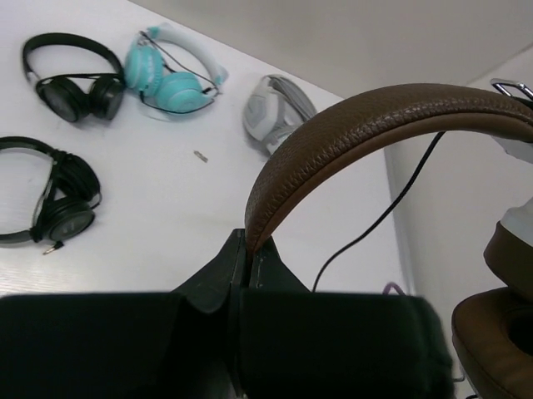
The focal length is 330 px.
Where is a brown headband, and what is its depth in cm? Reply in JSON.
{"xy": [375, 120], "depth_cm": 10.2}
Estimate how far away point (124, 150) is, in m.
0.558
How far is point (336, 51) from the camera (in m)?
0.782
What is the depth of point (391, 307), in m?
0.033
